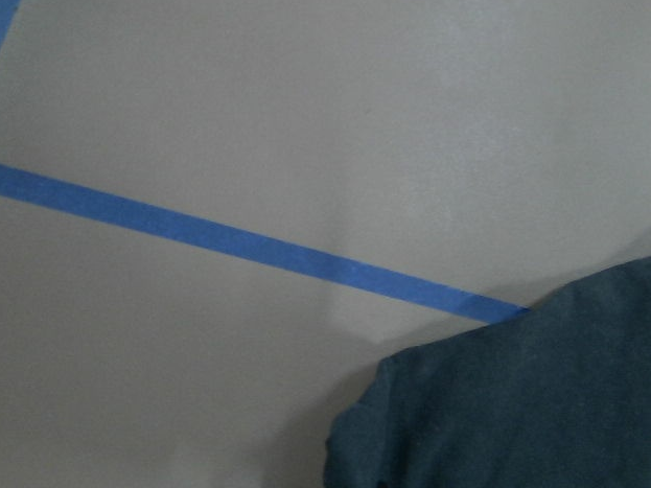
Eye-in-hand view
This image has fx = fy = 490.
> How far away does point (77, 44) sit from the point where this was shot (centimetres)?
About 16.9 cm.
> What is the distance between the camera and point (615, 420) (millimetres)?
The depth is 188 mm.
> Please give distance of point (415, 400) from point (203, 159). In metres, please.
Just about 0.114 m.
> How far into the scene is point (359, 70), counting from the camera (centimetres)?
Somewhere near 19.5 cm.
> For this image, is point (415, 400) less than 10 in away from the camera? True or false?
True
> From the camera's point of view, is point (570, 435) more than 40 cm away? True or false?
False
